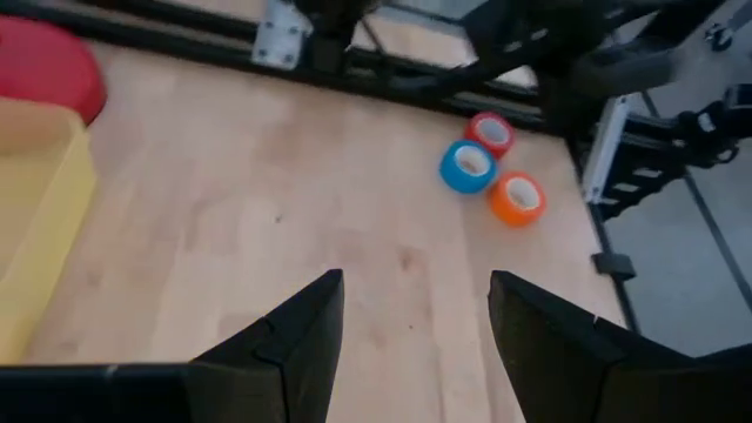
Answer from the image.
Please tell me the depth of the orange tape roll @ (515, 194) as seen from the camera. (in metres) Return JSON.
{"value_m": 0.446}
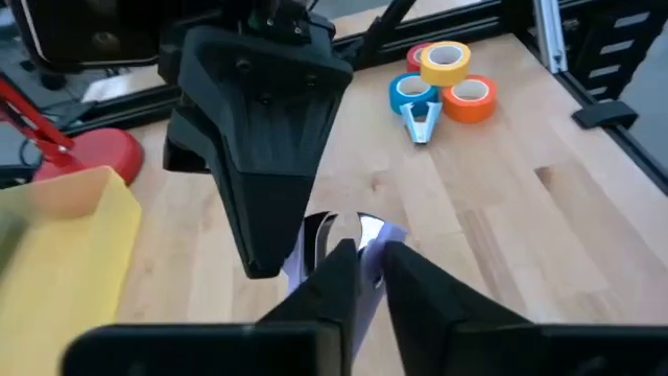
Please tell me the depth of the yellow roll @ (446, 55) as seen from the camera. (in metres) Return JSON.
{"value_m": 0.433}
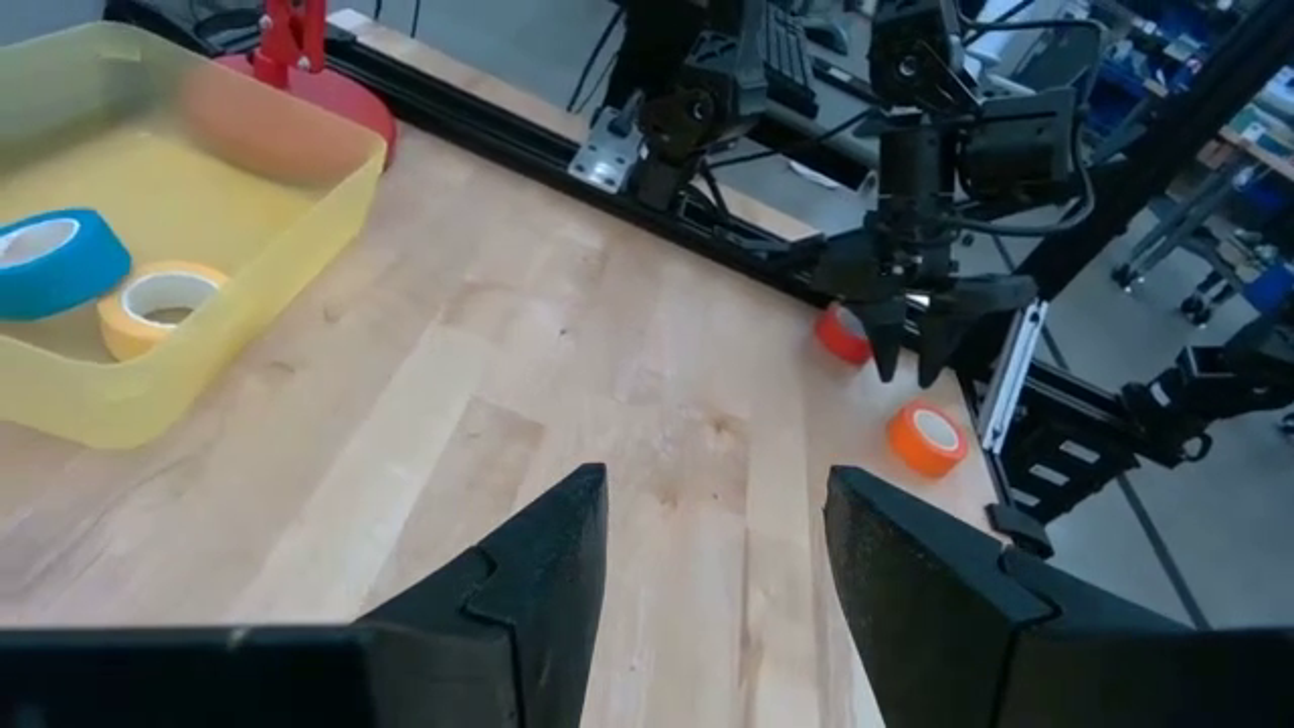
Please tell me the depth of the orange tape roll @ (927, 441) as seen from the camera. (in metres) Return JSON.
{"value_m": 0.522}
